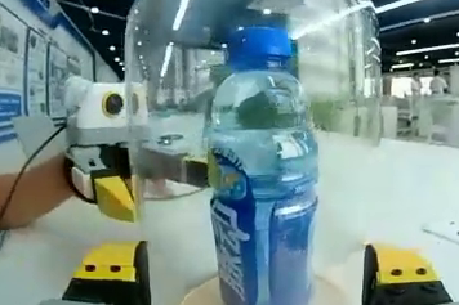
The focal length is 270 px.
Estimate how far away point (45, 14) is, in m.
2.600
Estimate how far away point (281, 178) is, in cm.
14.0
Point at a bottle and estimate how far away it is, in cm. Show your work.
Location: (262, 135)
Endpoints: (210, 182), (316, 178)
Size in pixels = sqrt((316 - 210)**2 + (182 - 178)**2) = 106 px
True size ~ 6.0 cm
Distance from the camera = focal length * true size / size in pixels = 270 * 6.0 / 106 = 15.3 cm
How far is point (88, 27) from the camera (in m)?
4.396
